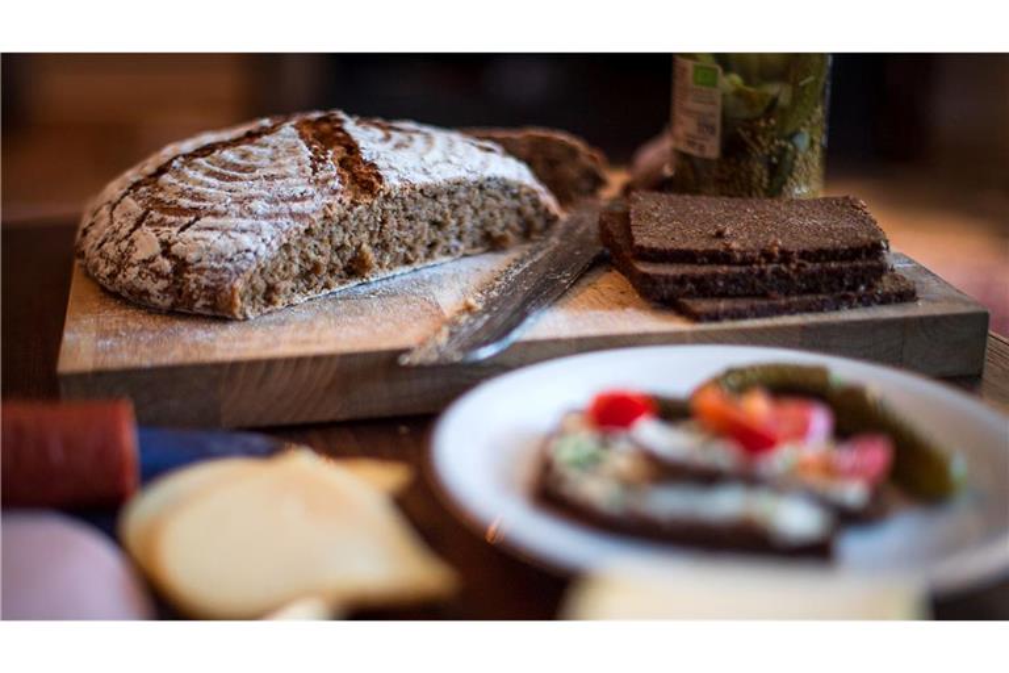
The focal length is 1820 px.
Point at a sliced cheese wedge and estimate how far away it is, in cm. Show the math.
Position in the image: (292, 546)
Endpoints: (153, 543), (452, 572)
Apparent size = √((452 − 153)² + (572 − 543)²) = 300 px
Physical size ≈ 9.0 cm
Depth = focal length × physical size ÷ apparent size = 1820 × 9.0 ÷ 300 = 54.6 cm
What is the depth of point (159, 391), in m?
0.69
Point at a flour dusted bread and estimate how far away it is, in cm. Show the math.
Position in the image: (302, 213)
Endpoints: (78, 241), (535, 182)
Apparent size = √((535 − 78)² + (241 − 182)²) = 461 px
Physical size ≈ 20.2 cm
Depth = focal length × physical size ÷ apparent size = 1820 × 20.2 ÷ 461 = 79.7 cm
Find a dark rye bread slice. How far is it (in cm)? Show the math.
Position in the image: (686, 529)
Endpoints: (536, 500), (830, 555)
Apparent size = √((830 − 536)² + (555 − 500)²) = 299 px
Physical size ≈ 8.7 cm
Depth = focal length × physical size ÷ apparent size = 1820 × 8.7 ÷ 299 = 53.0 cm
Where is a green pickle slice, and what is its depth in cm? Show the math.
Position in the image: (861, 417)
Endpoints: (729, 370), (963, 480)
Apparent size = √((963 − 729)² + (480 − 370)²) = 259 px
Physical size ≈ 8.4 cm
Depth = focal length × physical size ÷ apparent size = 1820 × 8.4 ÷ 259 = 59.0 cm
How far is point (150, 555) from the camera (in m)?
0.55
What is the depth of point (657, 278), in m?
0.75
